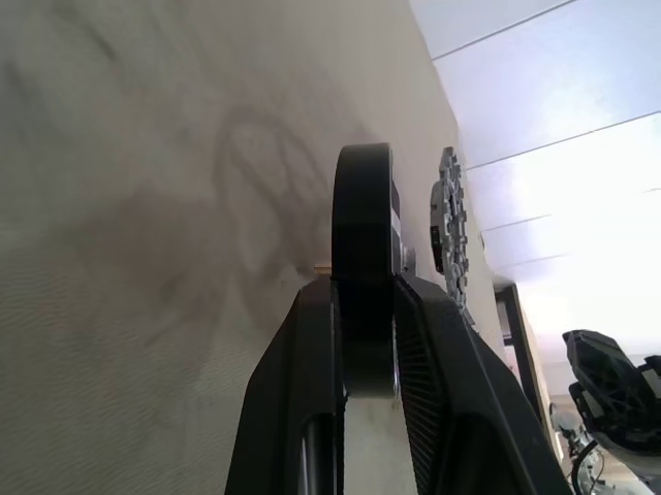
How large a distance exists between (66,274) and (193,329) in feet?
0.11

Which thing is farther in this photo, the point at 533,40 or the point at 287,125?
the point at 533,40

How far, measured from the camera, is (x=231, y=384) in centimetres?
10.5

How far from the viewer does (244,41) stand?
5.62 inches

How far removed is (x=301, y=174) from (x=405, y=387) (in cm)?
10.1

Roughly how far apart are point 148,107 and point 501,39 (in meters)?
0.76

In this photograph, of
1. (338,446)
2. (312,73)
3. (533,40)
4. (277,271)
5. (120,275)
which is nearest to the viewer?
(338,446)

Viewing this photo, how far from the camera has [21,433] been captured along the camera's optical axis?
0.07 m

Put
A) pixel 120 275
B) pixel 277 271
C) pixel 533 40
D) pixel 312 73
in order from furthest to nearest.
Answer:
1. pixel 533 40
2. pixel 312 73
3. pixel 277 271
4. pixel 120 275

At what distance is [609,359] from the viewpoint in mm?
272

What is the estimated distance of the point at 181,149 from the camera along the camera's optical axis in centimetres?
10.5

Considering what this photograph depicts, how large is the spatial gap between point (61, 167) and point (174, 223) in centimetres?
2.7

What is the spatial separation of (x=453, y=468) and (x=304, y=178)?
0.12 meters

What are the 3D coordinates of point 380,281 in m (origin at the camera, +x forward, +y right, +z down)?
(0.096, 0.012, 0.008)

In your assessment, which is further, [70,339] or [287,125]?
[287,125]

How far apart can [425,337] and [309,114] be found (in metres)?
0.14

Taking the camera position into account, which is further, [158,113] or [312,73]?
[312,73]

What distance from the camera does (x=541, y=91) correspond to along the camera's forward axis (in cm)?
78.3

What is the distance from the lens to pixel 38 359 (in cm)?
6.9

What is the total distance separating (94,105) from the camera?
0.281ft

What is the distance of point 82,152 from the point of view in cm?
8.2

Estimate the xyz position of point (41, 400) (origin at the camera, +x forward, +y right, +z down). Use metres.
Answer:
(0.068, -0.050, 0.026)

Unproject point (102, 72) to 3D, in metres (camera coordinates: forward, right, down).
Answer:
(0.089, -0.051, -0.040)
